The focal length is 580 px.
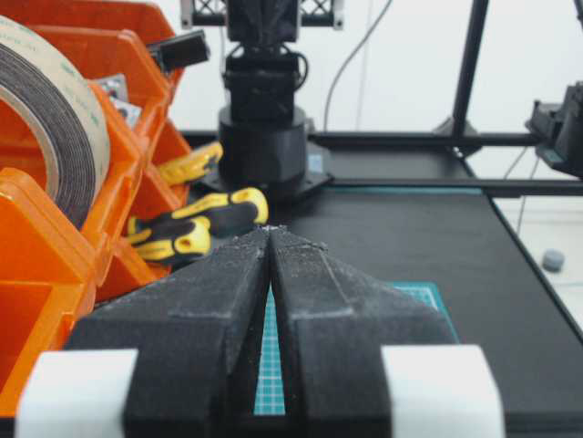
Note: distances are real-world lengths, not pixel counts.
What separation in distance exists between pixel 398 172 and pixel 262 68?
0.851 ft

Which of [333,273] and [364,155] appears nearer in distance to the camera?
[333,273]

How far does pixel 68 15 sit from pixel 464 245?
0.477 m

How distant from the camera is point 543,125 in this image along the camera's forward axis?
34.74 inches

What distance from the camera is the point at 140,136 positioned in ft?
1.083

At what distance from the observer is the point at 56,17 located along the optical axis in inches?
17.46

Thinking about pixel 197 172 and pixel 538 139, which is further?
pixel 538 139

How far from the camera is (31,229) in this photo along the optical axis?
0.652 feet

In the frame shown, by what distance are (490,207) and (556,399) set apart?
12.44 inches

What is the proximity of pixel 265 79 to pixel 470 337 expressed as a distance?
366 mm

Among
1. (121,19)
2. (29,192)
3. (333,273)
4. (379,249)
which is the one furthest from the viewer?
(379,249)

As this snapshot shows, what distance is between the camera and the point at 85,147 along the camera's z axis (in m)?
0.241

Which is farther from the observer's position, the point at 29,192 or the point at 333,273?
the point at 29,192

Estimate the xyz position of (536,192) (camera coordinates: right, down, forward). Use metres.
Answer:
(0.345, -0.032, 0.780)

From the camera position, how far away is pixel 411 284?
604 millimetres

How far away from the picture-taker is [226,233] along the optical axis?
39.0 centimetres

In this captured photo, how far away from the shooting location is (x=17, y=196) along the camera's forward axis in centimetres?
19.6

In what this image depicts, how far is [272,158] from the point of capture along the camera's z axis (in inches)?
28.69

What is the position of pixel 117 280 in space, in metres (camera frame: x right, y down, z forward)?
(-0.096, 0.038, 0.338)

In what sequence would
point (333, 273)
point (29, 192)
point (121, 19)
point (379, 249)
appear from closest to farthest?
point (333, 273), point (29, 192), point (121, 19), point (379, 249)

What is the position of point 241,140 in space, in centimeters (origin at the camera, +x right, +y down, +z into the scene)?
(-4.8, -9.3, 72.0)

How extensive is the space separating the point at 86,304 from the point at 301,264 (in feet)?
0.426

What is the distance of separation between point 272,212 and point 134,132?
1.287 feet
